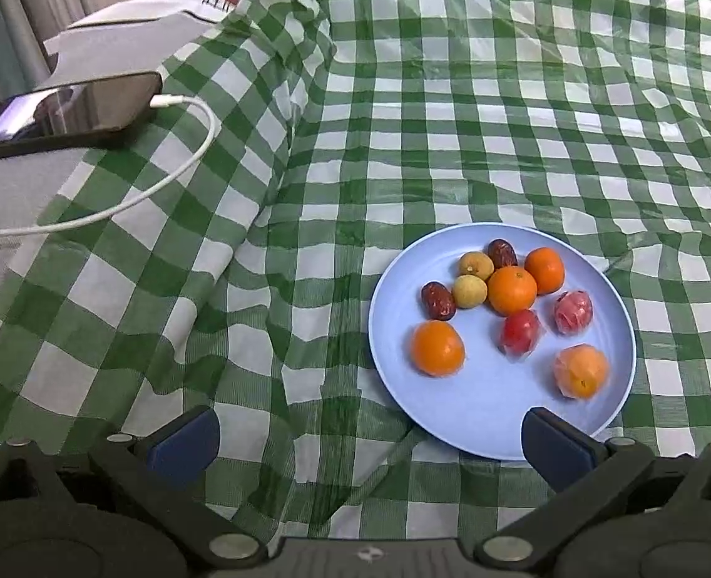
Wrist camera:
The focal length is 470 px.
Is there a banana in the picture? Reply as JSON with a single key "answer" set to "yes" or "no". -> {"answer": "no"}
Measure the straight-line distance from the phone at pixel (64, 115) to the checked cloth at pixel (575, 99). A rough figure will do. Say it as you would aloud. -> Five hundred sixty-four millimetres.
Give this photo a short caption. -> Assorted fruit on a plate
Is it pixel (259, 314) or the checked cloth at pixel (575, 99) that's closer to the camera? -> Pixel (259, 314).
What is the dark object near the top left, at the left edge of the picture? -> It is a smartphone with a white cable plugged into it.
